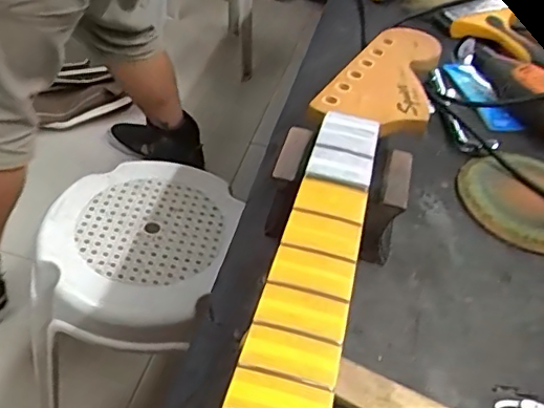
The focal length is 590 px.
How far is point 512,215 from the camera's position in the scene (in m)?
0.478

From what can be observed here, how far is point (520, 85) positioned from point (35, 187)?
1.526m

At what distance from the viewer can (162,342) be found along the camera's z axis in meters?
0.775

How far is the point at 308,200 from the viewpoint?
0.370 metres

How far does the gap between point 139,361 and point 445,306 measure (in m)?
0.889

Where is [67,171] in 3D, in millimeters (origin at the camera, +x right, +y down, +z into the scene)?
(-596, -95, 1744)

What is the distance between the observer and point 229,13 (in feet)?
6.780

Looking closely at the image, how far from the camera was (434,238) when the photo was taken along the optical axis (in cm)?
46.1

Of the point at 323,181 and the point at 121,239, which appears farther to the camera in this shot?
the point at 121,239

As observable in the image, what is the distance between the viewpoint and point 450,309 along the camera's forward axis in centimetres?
41.2

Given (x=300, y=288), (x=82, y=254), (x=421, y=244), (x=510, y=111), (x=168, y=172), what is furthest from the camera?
(x=168, y=172)

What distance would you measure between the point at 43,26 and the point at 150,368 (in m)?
0.659

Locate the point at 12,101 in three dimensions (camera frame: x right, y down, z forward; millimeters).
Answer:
(-431, -170, 991)

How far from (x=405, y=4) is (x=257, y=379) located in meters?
0.602

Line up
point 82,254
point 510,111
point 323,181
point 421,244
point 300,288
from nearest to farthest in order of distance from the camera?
point 300,288, point 323,181, point 421,244, point 510,111, point 82,254

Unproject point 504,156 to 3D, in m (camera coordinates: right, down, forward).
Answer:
(0.208, -0.042, 0.529)

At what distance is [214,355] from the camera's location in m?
0.364

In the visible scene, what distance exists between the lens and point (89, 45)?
1.326 meters

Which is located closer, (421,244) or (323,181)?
(323,181)

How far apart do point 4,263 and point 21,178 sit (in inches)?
10.88

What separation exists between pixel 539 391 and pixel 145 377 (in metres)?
0.934

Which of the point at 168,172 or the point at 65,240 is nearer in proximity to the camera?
the point at 65,240

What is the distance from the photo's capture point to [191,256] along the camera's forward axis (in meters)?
0.847
